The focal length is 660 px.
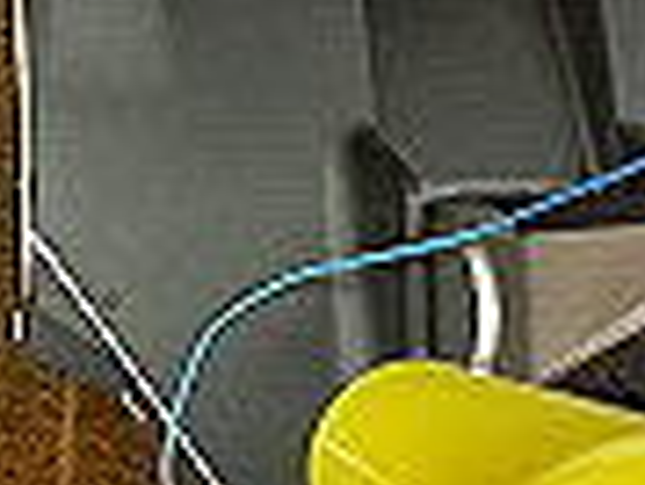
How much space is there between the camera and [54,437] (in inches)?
25.98

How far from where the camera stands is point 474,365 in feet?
1.222

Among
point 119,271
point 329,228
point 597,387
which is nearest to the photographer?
point 597,387

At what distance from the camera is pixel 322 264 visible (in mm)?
426

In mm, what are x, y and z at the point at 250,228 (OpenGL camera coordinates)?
(-47, 9, -420)

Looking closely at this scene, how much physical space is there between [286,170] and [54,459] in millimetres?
445

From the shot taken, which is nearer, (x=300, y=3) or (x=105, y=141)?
(x=105, y=141)

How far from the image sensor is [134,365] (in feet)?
1.268

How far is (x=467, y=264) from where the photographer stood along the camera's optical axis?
40.4 centimetres

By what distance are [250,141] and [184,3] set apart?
0.325 ft

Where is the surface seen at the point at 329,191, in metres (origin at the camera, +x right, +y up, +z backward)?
(0.003, 0.033, -0.441)

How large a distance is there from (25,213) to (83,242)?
38 millimetres

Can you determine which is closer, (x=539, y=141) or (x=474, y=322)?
(x=474, y=322)

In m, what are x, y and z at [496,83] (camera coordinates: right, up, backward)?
(0.129, 0.120, -0.530)

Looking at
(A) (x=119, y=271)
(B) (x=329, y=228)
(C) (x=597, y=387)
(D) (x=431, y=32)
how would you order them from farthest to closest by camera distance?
(D) (x=431, y=32) → (B) (x=329, y=228) → (A) (x=119, y=271) → (C) (x=597, y=387)

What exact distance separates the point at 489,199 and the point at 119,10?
285 mm

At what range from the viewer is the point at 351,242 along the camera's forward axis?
0.440 m

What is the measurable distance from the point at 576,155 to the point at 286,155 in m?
0.237

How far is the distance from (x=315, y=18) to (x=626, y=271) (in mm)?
260

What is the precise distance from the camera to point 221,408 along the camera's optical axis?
39.7cm

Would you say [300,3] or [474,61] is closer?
[300,3]

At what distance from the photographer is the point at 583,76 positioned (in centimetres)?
55.0

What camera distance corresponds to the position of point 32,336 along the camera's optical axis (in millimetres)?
355
